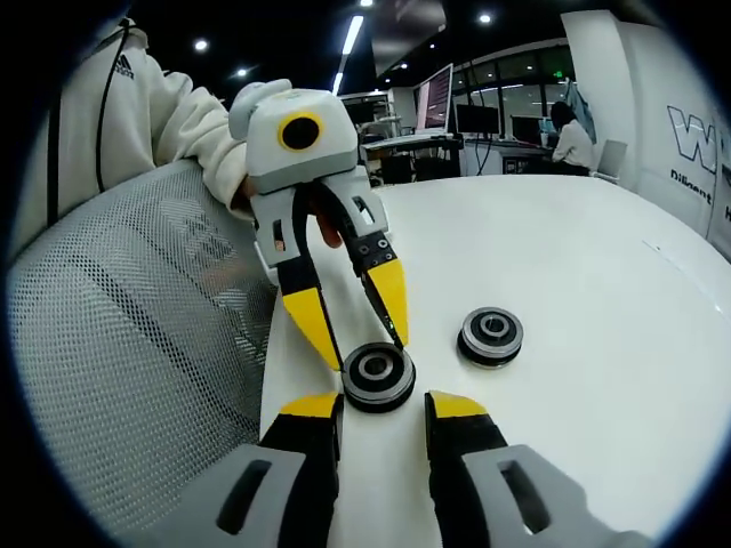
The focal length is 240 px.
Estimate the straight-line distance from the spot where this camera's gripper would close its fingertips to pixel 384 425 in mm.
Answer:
20

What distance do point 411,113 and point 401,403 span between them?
14.875ft

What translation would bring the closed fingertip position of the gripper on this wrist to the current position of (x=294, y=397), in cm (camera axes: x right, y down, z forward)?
(-5.6, 1.4, 1.2)

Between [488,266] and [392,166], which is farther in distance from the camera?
[392,166]

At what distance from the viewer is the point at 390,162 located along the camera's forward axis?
9.080 ft

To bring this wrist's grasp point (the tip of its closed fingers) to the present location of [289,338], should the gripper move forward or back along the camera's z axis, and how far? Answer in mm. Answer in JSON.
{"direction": "forward", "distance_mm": 59}

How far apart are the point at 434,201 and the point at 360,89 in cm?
441.7

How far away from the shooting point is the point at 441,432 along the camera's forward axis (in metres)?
0.069

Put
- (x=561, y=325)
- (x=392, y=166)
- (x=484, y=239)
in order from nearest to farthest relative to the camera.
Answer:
(x=561, y=325) < (x=484, y=239) < (x=392, y=166)

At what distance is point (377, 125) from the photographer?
289.1 cm

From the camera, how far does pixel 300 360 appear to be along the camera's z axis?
0.164m

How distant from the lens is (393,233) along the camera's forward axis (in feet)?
1.060

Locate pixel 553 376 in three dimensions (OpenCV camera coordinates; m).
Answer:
(0.115, 0.062, 0.116)

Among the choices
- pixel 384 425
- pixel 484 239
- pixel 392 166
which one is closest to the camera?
pixel 384 425

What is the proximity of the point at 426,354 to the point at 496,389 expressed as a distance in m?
0.053

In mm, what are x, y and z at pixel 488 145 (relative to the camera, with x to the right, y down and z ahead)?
(895, -1066, 1544)

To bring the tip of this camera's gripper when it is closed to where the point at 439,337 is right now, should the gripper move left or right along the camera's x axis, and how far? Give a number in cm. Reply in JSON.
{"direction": "right", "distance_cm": 4.2}

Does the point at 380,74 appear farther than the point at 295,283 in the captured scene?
Yes

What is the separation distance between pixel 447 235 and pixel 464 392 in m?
0.214

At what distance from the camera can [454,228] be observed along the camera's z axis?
31.0 centimetres

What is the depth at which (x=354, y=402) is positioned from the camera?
0.125m

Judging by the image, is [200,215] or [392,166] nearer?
[200,215]

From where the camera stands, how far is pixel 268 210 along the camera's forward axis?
147 millimetres

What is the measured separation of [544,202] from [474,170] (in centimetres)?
169.5

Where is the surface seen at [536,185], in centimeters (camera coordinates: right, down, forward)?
(41.7, -24.6, 49.0)

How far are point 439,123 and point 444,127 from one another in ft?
0.159

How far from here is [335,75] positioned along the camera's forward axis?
2956 mm
